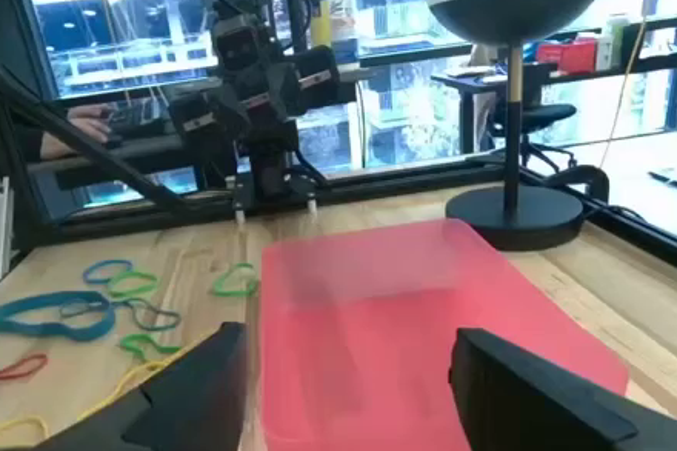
Query: if the hand moves 80 cm straight ahead, does it still fall short of the pink bin at (371,293)
True or false?
Result: false
Query: teleop check: sideways distance from claw to the pink bin at (371,293)?
Result: right: 4.8 cm
